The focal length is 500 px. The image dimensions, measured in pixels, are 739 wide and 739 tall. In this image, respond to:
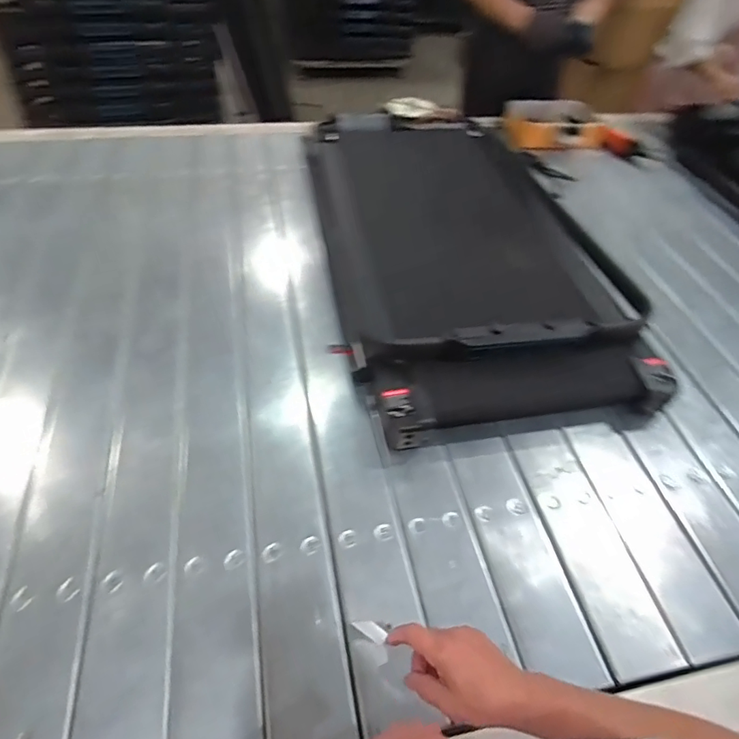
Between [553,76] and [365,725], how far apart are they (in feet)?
6.066

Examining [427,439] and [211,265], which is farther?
[211,265]

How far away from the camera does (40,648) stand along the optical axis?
57.8cm

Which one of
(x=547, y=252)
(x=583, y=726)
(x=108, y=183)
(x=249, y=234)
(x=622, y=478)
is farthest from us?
(x=108, y=183)

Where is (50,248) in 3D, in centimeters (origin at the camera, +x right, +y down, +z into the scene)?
(-73.8, -28.0, 115.6)

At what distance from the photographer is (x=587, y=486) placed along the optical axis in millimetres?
767

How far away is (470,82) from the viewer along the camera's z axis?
1786 mm

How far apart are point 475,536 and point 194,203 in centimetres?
111.8

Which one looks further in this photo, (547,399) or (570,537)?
(547,399)

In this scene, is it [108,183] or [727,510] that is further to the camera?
[108,183]

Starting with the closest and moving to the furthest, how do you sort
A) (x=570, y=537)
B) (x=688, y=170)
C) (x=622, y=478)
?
(x=570, y=537) < (x=622, y=478) < (x=688, y=170)

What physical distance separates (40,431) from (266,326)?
1.391 feet

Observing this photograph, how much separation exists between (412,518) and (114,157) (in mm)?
1340

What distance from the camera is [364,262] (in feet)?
3.590

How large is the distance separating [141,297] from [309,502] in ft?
1.952

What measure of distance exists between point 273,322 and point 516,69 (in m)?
1.260

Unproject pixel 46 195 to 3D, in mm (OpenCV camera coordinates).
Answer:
(-820, -442, 1270)

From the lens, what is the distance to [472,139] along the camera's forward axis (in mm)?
1410

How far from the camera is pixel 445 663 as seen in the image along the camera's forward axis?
43.5cm

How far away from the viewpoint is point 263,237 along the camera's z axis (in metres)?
1.203

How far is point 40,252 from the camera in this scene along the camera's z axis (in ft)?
3.744

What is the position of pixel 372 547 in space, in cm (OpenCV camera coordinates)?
(0.4, 24.2, 68.1)

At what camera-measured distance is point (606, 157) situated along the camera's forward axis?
1.552 meters
